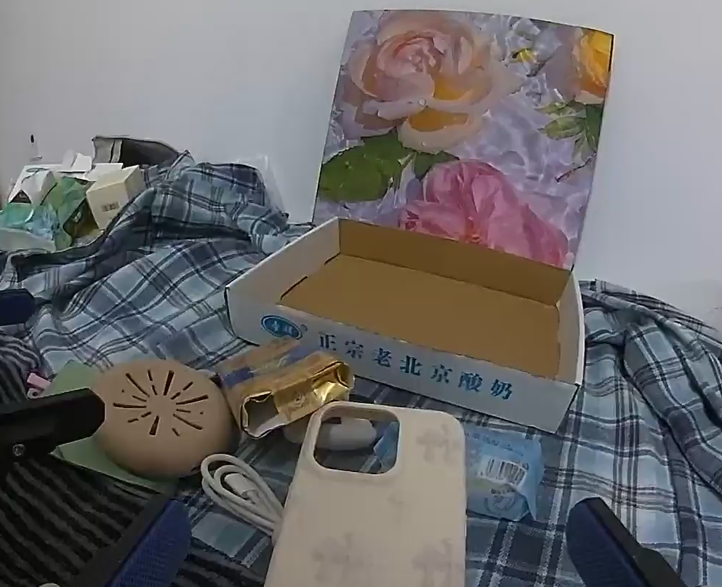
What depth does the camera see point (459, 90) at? ~0.436 m
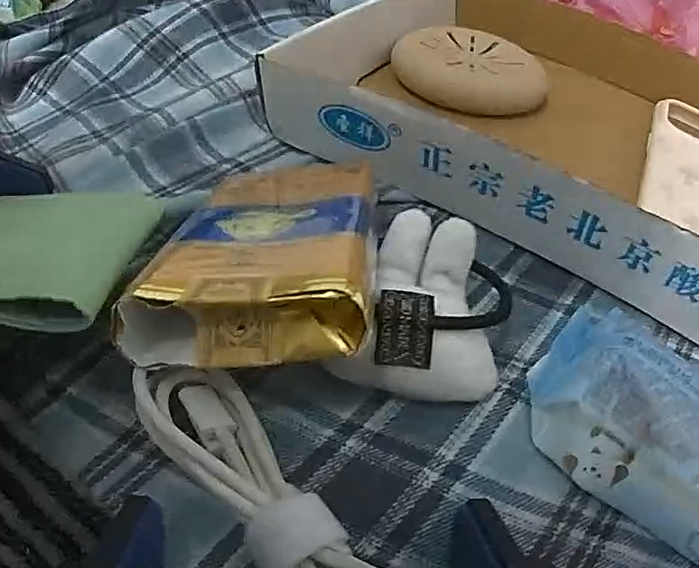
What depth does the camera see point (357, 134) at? ~0.204 m
